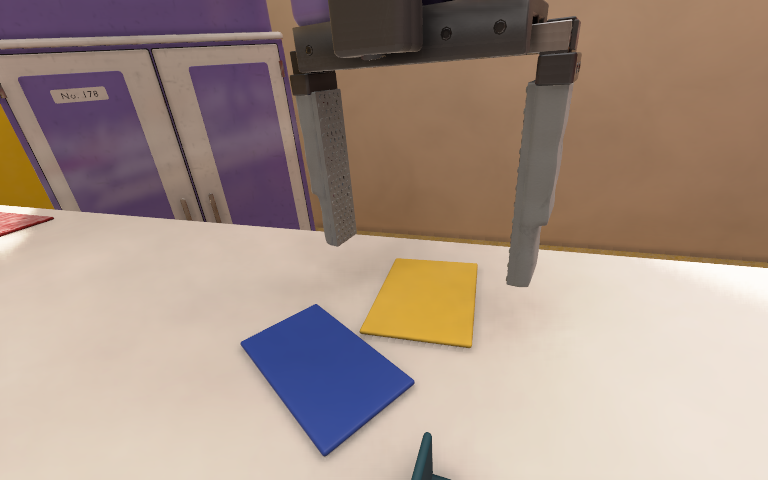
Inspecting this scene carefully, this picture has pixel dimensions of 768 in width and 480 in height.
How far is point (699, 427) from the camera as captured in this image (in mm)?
136

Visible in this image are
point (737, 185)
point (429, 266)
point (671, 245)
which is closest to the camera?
point (429, 266)

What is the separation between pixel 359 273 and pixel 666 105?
1690mm

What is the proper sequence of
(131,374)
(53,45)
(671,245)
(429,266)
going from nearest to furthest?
(131,374) < (429,266) < (53,45) < (671,245)

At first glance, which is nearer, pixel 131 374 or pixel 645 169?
pixel 131 374

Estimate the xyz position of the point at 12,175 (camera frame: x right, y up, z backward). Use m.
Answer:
(-1.368, 0.238, -1.264)

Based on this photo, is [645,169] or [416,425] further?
[645,169]

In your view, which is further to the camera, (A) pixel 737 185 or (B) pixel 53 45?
(A) pixel 737 185

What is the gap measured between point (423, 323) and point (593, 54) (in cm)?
164.2

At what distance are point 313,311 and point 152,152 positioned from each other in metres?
0.674

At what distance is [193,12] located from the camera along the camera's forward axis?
652 millimetres

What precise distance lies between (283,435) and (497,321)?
128mm

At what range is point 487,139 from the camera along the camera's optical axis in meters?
1.654

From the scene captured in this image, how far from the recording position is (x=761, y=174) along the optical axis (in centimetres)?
136.1

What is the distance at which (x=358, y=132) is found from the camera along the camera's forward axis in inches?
73.37

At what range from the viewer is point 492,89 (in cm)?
155.7

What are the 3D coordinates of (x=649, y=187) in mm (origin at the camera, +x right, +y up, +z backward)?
(1168, 231, -1510)

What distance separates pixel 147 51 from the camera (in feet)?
2.087

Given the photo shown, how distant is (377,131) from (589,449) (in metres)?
1.820

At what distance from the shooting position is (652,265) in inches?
9.56

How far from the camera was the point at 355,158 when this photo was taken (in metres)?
1.936

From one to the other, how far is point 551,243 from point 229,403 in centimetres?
185.1

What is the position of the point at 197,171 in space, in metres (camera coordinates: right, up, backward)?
(-0.402, 0.148, -0.741)
